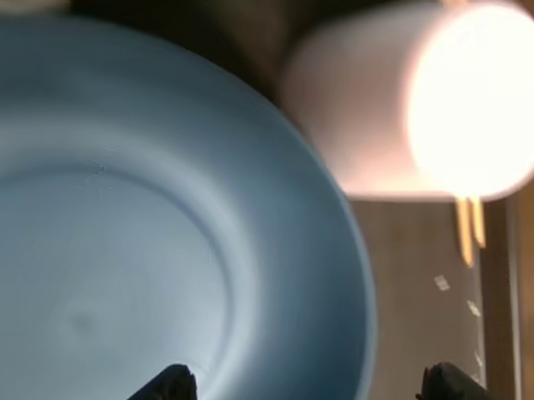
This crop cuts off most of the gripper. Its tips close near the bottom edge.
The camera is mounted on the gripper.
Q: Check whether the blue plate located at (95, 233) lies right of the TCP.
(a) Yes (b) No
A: b
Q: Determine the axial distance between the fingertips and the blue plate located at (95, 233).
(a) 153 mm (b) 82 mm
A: b
